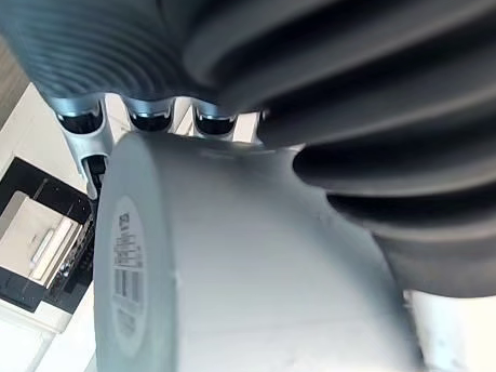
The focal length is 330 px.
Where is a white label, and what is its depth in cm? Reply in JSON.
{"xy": [130, 292], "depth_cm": 8.6}
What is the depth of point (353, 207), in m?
0.069
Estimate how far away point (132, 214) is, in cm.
8.8
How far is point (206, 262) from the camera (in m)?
0.069
